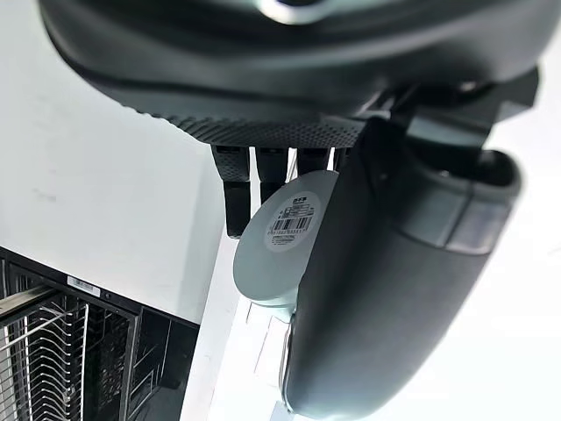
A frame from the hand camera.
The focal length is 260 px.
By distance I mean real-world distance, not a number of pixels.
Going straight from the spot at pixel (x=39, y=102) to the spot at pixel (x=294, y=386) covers 47 centimeters.
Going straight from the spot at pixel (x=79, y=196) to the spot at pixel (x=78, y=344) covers 28 centimeters.
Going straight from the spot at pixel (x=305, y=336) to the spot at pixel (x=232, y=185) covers 10 centimeters.
